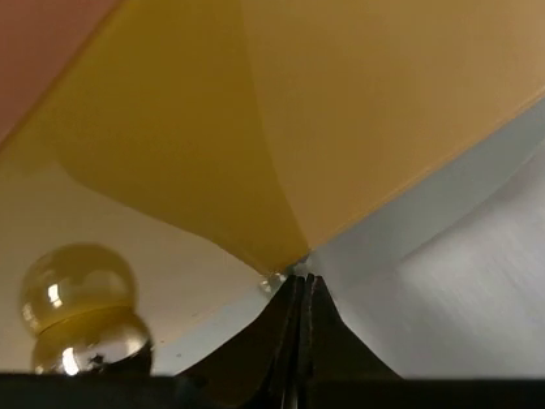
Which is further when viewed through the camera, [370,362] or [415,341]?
[415,341]

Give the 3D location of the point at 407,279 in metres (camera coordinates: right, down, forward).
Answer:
(0.056, 0.031, 0.205)

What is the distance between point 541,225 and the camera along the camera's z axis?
0.573ft

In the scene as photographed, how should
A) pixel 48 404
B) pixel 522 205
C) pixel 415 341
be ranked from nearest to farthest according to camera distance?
1. pixel 48 404
2. pixel 522 205
3. pixel 415 341

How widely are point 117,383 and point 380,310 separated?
189 mm

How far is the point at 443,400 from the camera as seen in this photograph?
0.103 feet

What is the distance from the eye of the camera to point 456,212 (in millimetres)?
193

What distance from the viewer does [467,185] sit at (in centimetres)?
18.9

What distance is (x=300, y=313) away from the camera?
0.112 m

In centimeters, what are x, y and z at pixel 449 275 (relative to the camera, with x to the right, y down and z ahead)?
(7.0, 2.8, 19.4)

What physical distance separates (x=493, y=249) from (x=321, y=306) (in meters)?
0.102

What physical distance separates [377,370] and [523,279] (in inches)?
4.82

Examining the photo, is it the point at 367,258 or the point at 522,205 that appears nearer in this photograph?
the point at 522,205

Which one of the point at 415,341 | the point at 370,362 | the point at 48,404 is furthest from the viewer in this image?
the point at 415,341

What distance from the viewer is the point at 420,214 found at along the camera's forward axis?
0.200 meters

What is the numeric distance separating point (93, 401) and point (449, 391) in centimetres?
2.3

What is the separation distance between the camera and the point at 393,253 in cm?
20.9

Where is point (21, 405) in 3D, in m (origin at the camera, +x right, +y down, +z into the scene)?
(-0.016, 0.013, 0.034)

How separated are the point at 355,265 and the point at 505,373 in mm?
74

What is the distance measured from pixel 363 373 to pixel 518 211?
0.429 ft

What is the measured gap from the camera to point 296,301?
12.0 centimetres

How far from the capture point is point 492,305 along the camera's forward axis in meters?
0.183

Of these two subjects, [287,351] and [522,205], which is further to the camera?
[522,205]
